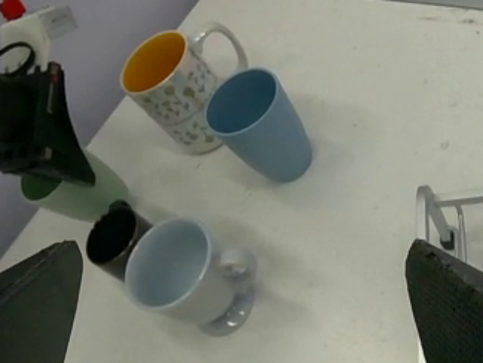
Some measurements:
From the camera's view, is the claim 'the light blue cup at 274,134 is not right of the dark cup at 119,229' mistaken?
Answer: Yes
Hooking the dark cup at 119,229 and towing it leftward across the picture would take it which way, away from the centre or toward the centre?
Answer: Away from the centre
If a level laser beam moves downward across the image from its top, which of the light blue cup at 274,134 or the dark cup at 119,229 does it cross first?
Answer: The light blue cup
